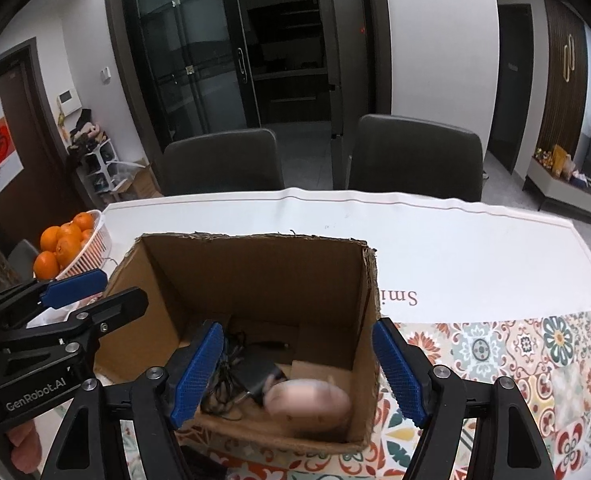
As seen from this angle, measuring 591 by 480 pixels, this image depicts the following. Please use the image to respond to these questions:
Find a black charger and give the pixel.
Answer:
(259,372)

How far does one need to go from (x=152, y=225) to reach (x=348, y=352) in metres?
0.501

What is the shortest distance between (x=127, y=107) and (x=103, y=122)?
0.289m

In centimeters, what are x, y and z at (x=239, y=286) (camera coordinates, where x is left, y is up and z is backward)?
(5.8, -4.8, -25.1)

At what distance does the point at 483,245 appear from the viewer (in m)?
0.352

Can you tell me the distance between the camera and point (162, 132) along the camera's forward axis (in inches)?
56.08

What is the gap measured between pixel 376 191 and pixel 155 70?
1518 millimetres

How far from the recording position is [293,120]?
292.7 centimetres

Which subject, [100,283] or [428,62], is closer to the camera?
[100,283]

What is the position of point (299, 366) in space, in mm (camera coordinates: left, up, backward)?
(-4, -138, -246)

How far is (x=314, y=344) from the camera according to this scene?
264 mm

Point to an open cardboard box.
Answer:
(369, 301)

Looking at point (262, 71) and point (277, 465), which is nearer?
point (277, 465)

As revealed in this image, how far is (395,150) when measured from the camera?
1.910 ft

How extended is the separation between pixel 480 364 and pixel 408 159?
51.9cm

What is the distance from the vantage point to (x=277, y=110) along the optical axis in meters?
2.867

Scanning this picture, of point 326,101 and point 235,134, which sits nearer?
point 235,134

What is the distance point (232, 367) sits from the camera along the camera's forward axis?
0.244 meters

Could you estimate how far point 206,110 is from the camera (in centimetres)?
130.7
